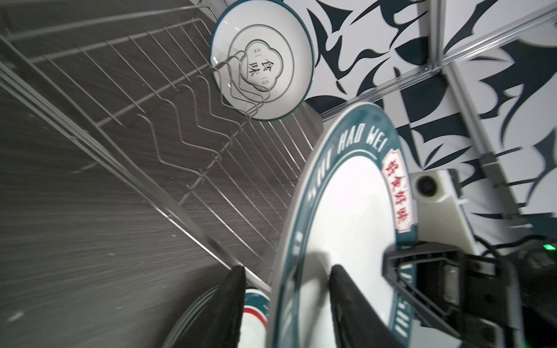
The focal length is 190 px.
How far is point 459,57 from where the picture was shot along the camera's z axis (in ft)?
2.041

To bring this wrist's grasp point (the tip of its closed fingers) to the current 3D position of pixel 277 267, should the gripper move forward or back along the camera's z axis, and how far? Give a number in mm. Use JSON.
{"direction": "back", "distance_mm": 29}

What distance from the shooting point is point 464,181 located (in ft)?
1.923

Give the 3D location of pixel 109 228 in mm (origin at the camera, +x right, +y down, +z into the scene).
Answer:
(-183, 60, 201)

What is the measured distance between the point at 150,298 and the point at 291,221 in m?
0.241

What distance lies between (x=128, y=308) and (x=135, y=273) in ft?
0.095

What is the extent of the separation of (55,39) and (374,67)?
0.737 metres

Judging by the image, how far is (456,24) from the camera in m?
0.542

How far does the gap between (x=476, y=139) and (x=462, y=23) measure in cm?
30.6

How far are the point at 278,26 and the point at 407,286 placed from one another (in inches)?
13.92

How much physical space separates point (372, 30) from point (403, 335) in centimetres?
62.4

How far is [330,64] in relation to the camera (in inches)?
24.58

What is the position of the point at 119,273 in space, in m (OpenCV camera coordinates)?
(-0.171, 0.102, 0.199)

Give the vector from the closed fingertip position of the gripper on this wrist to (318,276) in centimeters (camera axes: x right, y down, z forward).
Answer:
(1.6, -0.2, -0.2)

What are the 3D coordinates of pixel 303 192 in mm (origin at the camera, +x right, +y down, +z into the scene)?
(6, 9, 72)

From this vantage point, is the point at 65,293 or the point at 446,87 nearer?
the point at 65,293

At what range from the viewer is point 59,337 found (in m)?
0.161

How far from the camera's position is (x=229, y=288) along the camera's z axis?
76 mm

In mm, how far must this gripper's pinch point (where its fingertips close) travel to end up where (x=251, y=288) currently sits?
202

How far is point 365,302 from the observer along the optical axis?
69 mm

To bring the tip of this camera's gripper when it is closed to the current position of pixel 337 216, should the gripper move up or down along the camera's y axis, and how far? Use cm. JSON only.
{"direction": "up", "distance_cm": 2.5}

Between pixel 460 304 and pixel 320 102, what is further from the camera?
pixel 320 102

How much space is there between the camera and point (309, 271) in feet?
0.284

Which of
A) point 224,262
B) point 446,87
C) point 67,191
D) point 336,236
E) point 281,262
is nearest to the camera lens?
point 281,262

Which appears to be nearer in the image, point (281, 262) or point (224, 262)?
point (281, 262)

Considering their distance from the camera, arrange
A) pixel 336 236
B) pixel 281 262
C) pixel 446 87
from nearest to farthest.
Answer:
1. pixel 281 262
2. pixel 336 236
3. pixel 446 87

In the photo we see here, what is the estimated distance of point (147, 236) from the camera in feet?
0.741
